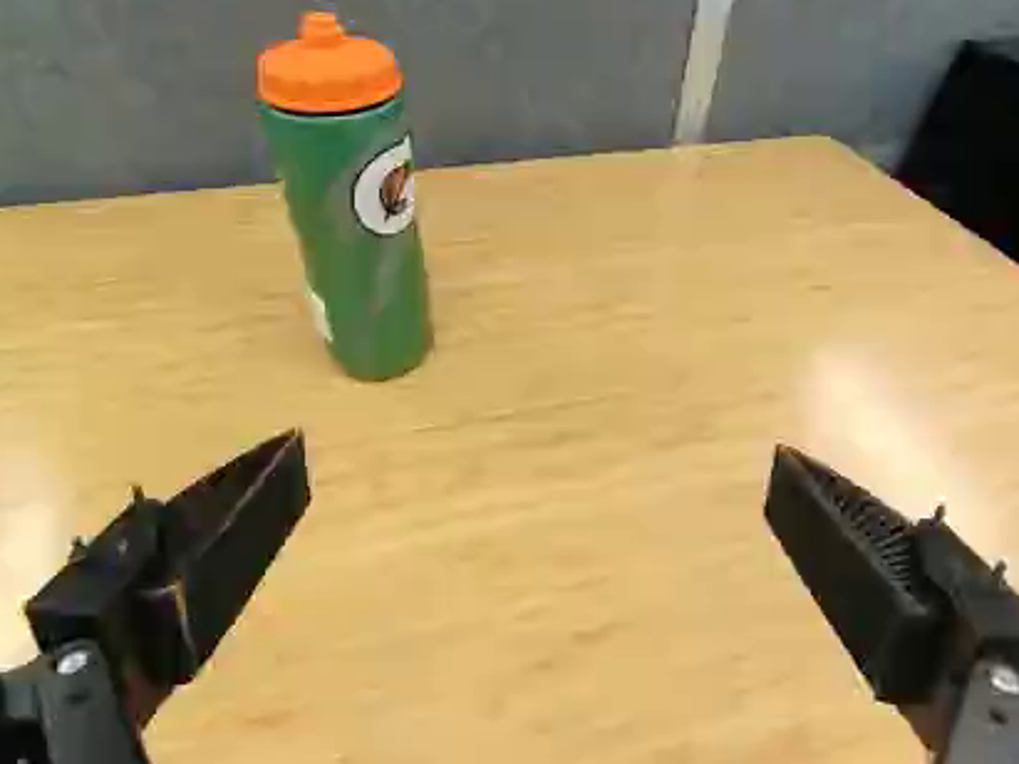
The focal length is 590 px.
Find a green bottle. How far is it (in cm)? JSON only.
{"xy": [333, 117], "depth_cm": 28.3}
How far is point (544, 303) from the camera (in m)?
0.469
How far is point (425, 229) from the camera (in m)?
0.544
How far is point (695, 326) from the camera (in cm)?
45.2
